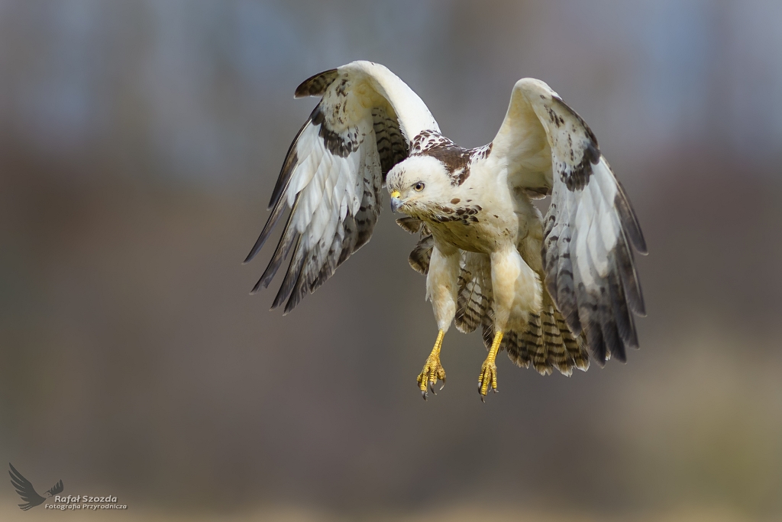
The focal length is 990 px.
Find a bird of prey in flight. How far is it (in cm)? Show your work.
Location: (467, 221)
Edges: (292, 142), (643, 299)
Apparent size = √((643 - 292)² + (299 - 142)²) = 385 px
Actual size ≈ 47.0 cm
Depth = focal length × actual size / apparent size = 990 × 47.0 / 385 = 120.9 cm
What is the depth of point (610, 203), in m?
1.084
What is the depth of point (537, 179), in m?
1.232
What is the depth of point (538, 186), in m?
1.240
